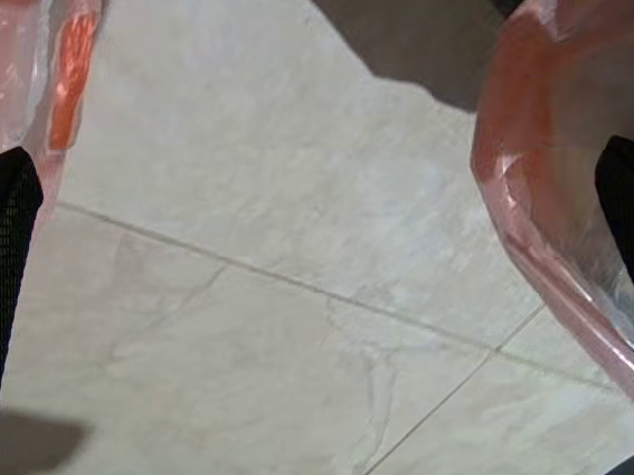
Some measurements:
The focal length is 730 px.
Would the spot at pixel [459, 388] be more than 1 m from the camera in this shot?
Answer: No
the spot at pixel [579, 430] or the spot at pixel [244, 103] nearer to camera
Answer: spot at pixel [244, 103]
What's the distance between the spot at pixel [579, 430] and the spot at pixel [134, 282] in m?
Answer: 0.361
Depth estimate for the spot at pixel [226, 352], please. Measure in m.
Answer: 0.366
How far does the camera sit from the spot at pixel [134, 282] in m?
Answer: 0.314
